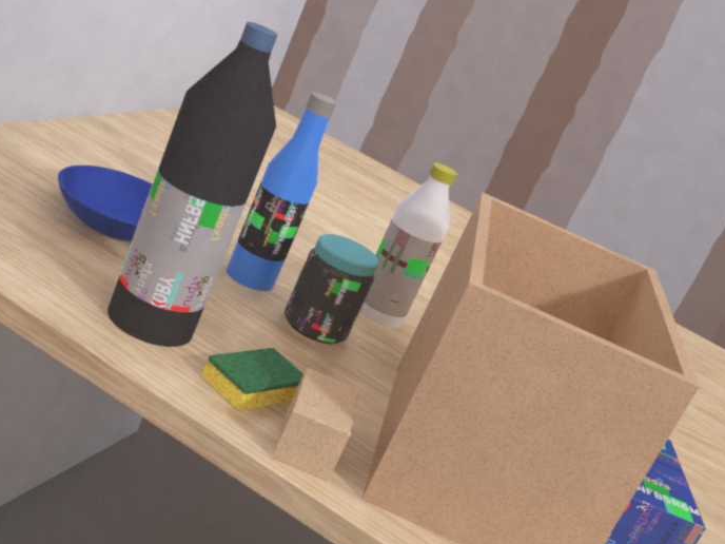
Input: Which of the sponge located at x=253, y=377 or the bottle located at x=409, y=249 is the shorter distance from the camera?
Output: sponge
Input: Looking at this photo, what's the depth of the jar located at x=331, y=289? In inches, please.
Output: 45.6
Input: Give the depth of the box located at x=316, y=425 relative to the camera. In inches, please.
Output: 36.4
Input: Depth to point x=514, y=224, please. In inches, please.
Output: 44.9
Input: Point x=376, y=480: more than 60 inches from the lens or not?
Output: Nope.
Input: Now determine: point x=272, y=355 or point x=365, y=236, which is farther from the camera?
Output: point x=365, y=236
